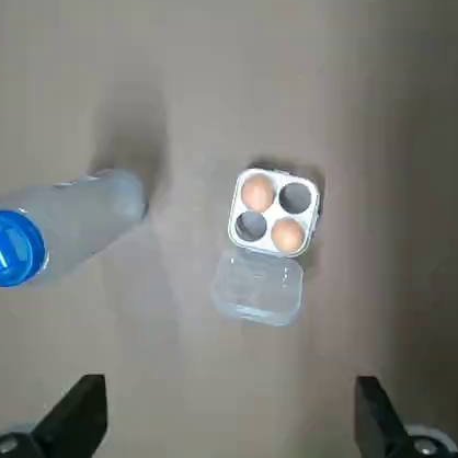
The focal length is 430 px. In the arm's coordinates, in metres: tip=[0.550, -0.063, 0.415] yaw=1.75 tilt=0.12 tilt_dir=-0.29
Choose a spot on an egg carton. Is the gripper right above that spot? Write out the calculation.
Egg carton: pixel (275, 210)
Spot straight below the gripper: (270, 214)
Error right in the picture ≈ 0.006 m
Error up in the picture ≈ 0.004 m
Picture right, in the arm's axes = (cos(yaw), sin(yaw)) = (cos(1.75), sin(1.75)) = (-0.178, 0.984)
Picture up, in the arm's axes = (-sin(yaw), cos(yaw)) = (-0.984, -0.178)
Move = error right × picture right + error up × picture up = 0.006 × (-0.178, 0.984) + 0.004 × (-0.984, -0.178) = (-0.005, 0.005) m
New position = tip + move = (0.550, -0.063) + (-0.005, 0.005) = (0.545, -0.058) m
Distance to move = √((-0.005)² + 0.005²) = 0.007 m
Lined up (within 0.02 m)? 0.007 < 0.02, so yes
